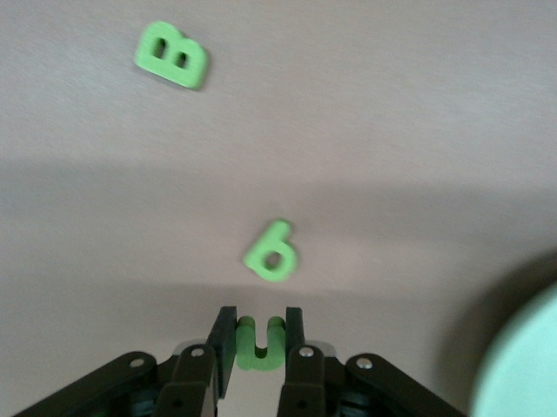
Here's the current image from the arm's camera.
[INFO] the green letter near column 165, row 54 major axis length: 3.3 cm
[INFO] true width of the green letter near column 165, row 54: 2.2 cm
